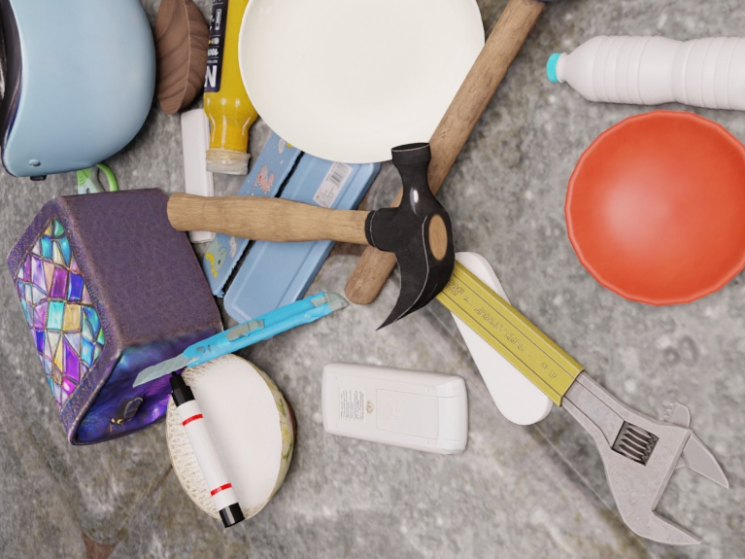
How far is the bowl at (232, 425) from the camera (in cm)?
79.3
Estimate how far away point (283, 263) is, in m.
0.77
